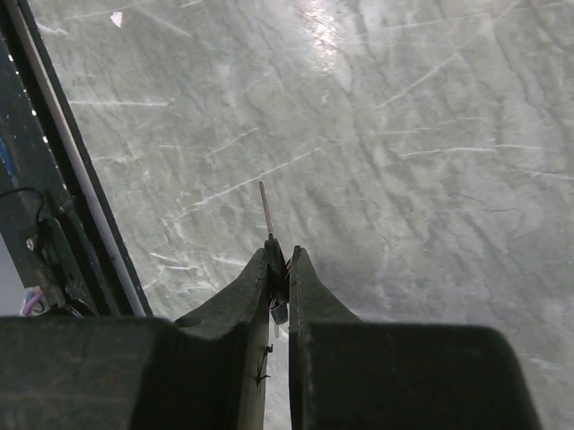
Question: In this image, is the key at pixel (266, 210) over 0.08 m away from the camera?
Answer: Yes.

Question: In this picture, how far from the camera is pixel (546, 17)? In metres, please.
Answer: About 0.118 m.

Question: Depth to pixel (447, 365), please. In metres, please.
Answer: About 0.031 m.

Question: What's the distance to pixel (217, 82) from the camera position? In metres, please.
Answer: About 0.182 m.

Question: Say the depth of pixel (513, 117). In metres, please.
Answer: About 0.129 m.

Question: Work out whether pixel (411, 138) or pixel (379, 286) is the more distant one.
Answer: Pixel (379, 286).

